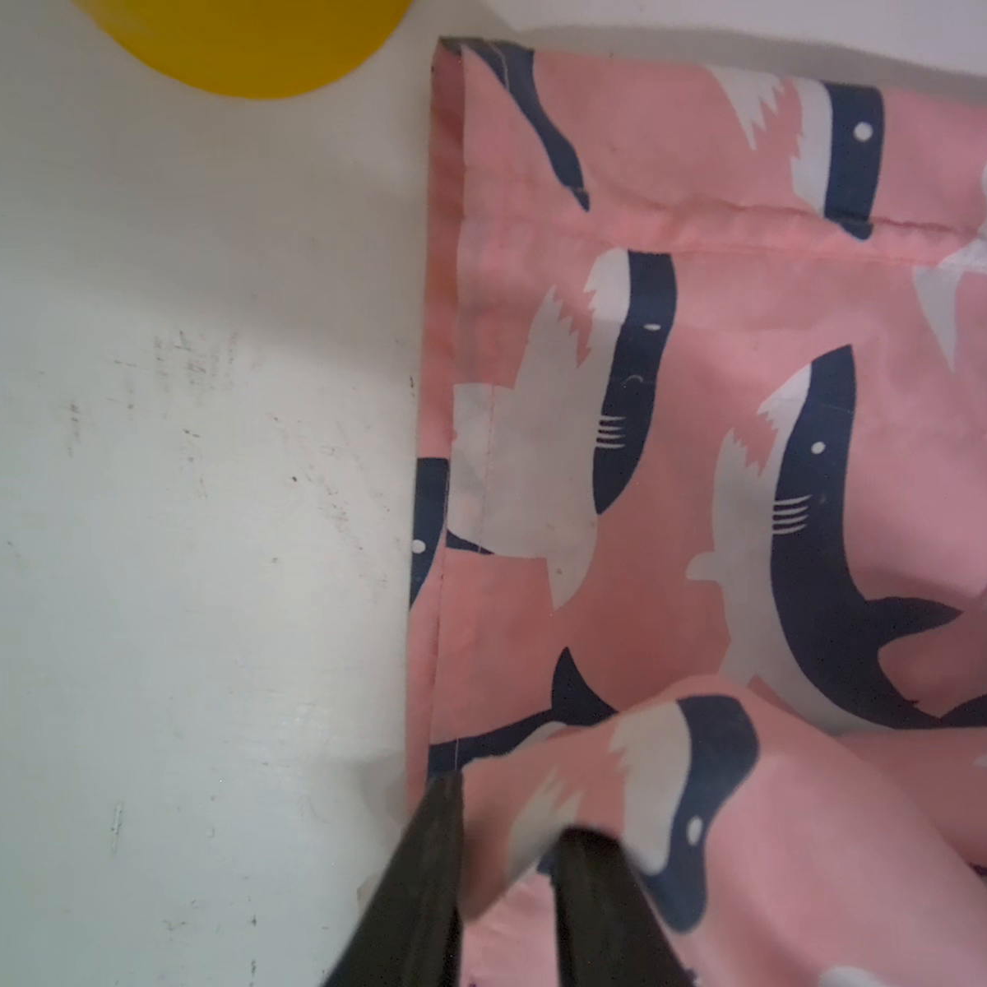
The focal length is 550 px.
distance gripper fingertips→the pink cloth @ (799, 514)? ~0.121 m.
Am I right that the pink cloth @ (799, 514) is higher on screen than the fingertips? Yes.
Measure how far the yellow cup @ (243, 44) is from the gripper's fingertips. ~0.155 m.
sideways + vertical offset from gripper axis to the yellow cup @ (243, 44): 0.059 m left, then 0.114 m up.
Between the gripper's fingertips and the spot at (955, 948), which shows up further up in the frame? The gripper's fingertips.
